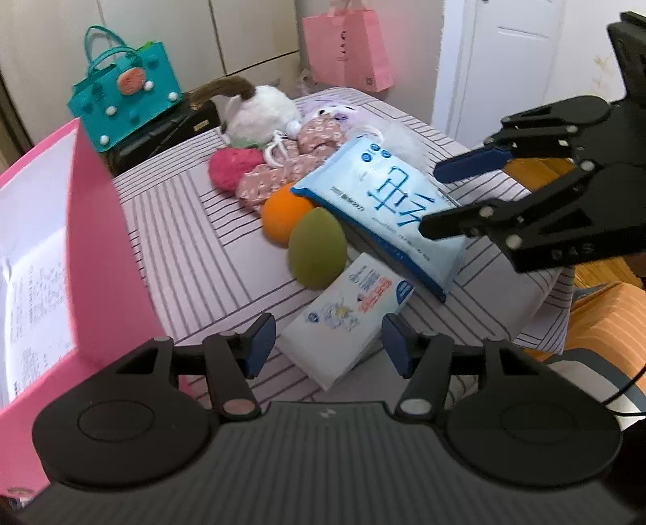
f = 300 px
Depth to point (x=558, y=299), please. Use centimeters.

27.5 cm

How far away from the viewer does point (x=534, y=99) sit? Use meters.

1.055 m

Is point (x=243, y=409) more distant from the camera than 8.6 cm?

No

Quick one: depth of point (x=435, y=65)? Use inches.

26.3 in

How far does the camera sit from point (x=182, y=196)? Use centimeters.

27.9 cm

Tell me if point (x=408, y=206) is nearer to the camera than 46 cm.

Yes

